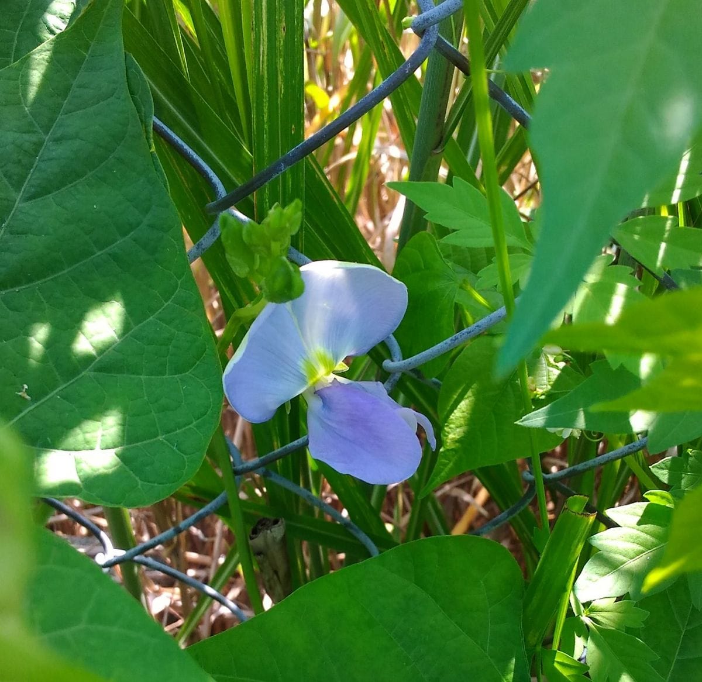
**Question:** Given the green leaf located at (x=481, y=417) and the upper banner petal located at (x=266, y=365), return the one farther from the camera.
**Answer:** green leaf

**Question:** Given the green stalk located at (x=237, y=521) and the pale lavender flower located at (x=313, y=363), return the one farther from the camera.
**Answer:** green stalk

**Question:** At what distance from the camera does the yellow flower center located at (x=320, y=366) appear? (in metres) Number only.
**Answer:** 0.195

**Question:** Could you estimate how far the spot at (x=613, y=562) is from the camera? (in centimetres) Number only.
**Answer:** 21.1

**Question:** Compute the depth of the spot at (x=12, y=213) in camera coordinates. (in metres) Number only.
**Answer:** 0.188

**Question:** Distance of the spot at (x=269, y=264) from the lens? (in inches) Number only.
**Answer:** 6.7

